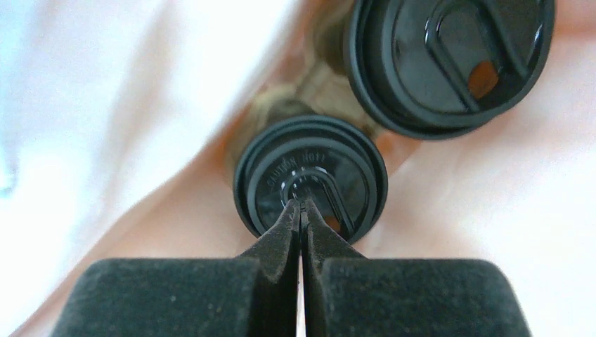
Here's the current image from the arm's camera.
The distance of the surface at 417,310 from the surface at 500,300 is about 0.9 cm.
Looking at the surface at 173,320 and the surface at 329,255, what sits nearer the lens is the surface at 173,320.
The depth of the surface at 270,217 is 21.2 cm.
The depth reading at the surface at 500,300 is 3.1 cm.
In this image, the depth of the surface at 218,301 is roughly 3.1 cm.
